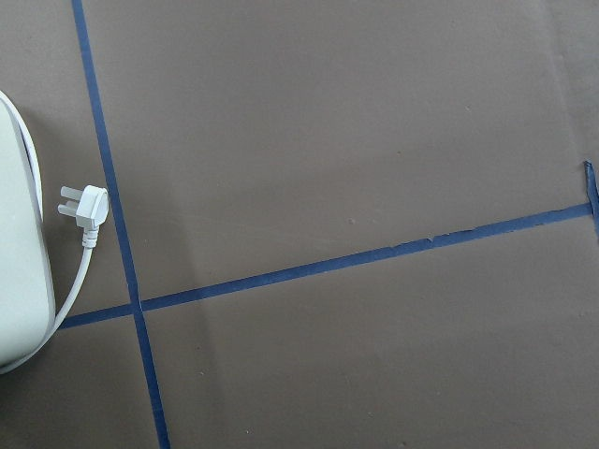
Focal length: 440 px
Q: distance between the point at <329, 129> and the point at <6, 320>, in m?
about 0.301 meters
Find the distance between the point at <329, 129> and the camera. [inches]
about 15.0 inches
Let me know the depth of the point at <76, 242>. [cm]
about 40.5 centimeters
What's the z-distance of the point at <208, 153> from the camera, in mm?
about 394 millimeters
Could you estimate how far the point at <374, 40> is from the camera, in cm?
about 38.0 centimeters
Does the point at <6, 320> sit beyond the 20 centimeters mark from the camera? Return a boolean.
true
